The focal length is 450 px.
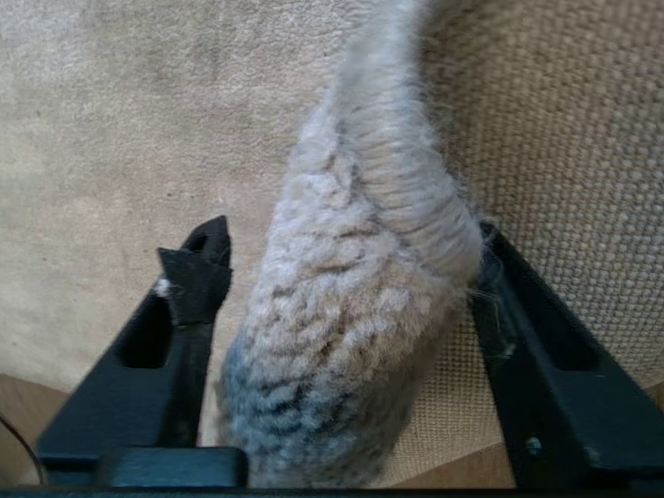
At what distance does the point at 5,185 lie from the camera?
0.413 metres

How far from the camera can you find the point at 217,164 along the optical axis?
330 millimetres

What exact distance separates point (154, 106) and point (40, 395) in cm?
45.8

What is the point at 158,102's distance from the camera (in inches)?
12.76

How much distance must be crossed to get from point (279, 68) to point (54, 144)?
0.737 ft

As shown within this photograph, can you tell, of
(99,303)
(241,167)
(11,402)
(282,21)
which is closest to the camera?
(282,21)

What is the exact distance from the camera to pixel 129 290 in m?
0.416

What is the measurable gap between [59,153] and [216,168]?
0.519ft

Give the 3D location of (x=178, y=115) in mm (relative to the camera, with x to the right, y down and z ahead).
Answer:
(-113, -98, 324)

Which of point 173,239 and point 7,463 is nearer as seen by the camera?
point 173,239

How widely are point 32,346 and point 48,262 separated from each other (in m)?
0.148

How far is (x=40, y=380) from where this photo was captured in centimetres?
54.4

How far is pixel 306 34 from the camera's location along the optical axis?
0.273 metres

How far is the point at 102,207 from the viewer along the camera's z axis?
15.15 inches

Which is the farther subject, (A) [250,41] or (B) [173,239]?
(B) [173,239]

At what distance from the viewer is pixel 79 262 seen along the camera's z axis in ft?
1.393

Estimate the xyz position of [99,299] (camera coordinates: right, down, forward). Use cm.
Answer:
(-23.6, 5.1, 43.7)

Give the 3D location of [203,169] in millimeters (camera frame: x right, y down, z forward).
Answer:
(-98, -60, 335)

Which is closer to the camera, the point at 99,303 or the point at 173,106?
the point at 173,106

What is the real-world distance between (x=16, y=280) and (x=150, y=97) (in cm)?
29.9

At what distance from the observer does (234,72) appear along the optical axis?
0.297 meters

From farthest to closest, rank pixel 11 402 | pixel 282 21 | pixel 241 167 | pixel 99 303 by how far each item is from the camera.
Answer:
pixel 11 402 > pixel 99 303 > pixel 241 167 > pixel 282 21

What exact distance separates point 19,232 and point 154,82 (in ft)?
0.811
